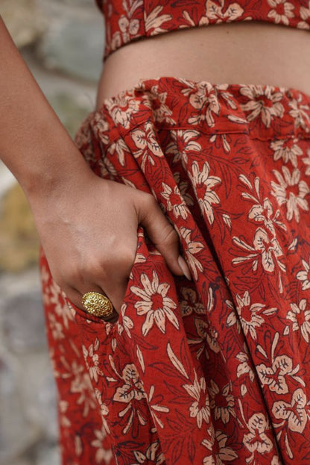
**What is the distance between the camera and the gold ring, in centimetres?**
Roughly 47.8cm.

